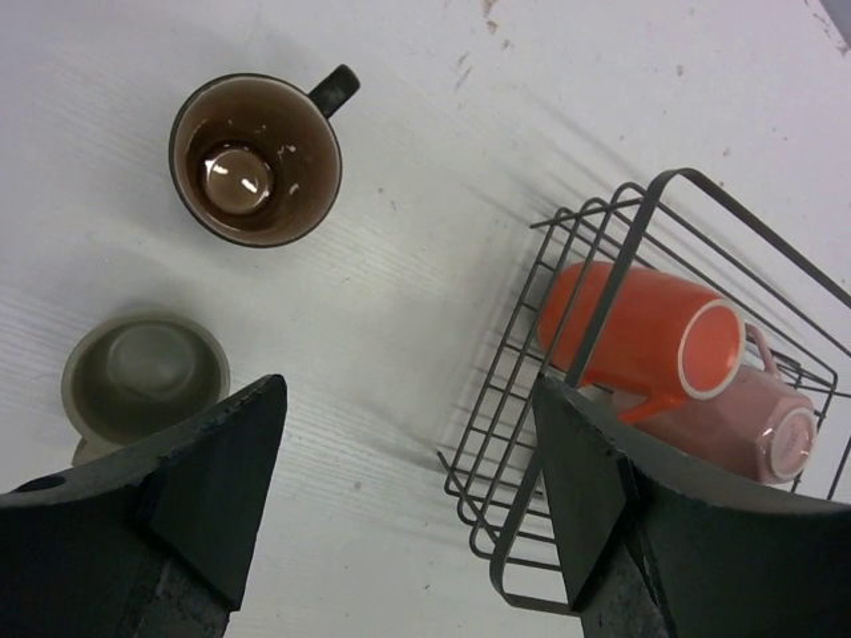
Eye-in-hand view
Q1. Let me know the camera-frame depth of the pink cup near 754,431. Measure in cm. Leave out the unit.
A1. 31.2

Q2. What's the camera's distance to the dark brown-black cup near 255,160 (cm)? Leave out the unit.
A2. 27.6

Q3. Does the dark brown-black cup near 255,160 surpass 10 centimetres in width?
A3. no

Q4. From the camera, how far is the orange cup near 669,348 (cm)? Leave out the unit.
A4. 27.5

